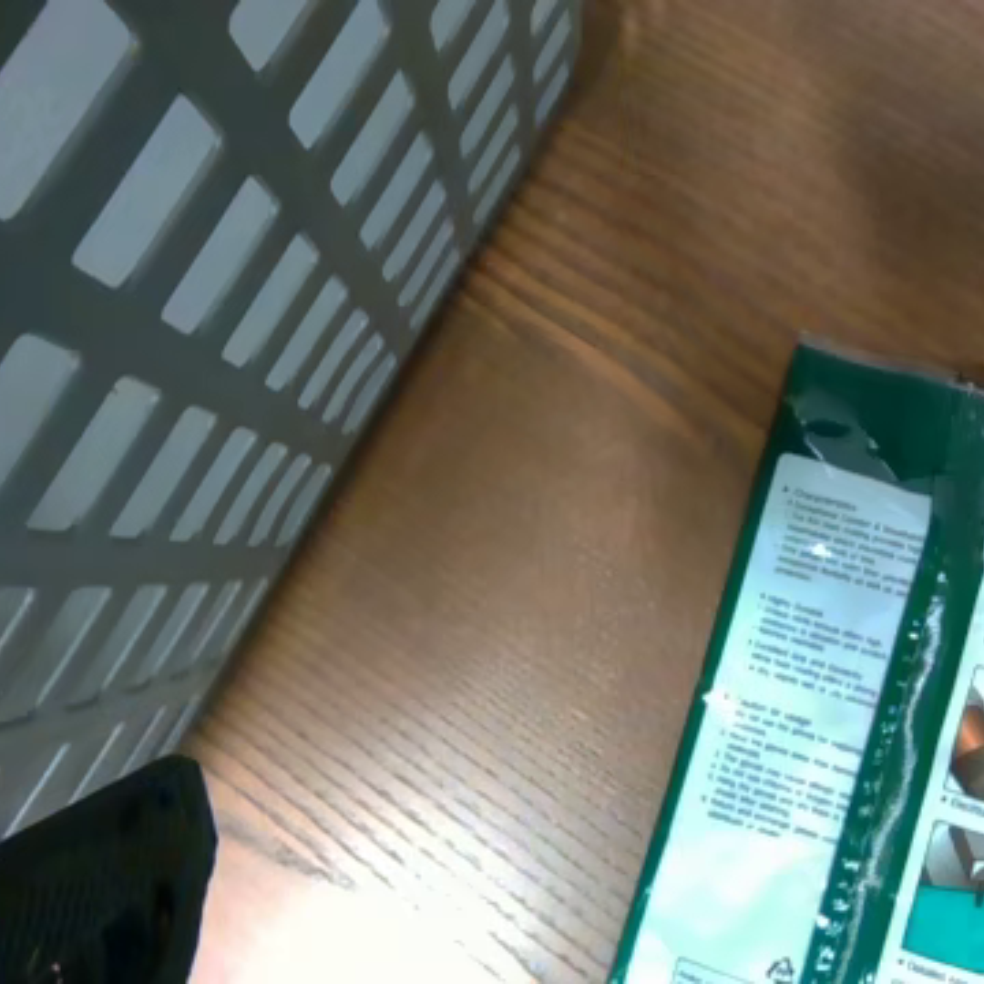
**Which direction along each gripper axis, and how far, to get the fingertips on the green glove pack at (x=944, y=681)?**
3.9 inches to the right, 3.9 inches down, 5.8 inches forward

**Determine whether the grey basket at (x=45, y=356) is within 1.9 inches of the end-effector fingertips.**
No

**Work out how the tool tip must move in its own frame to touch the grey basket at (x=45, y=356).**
2.9 inches to the left, 1.5 inches up, 1.5 inches forward

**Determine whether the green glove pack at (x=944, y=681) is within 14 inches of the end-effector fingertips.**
Yes

